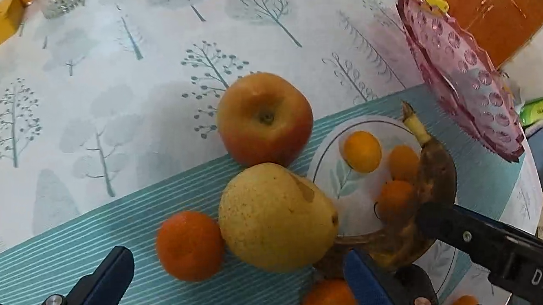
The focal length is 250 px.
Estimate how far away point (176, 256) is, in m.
0.137
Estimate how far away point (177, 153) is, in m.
0.192
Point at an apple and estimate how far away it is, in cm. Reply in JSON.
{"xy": [265, 119], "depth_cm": 15.2}
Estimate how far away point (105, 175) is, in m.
0.182
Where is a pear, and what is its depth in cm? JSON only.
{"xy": [279, 222], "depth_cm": 11.8}
